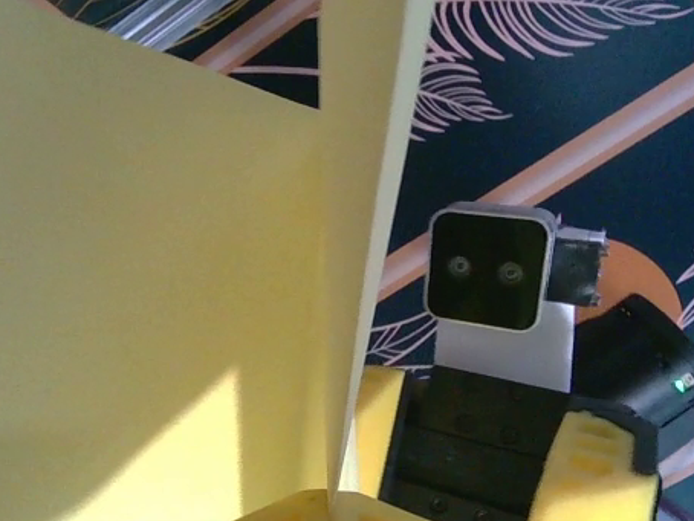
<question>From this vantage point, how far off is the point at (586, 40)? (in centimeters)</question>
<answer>69.7cm.</answer>
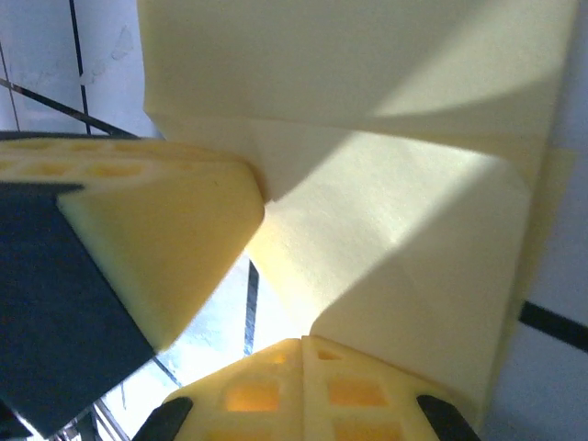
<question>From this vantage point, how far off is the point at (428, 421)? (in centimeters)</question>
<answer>5.6cm.</answer>
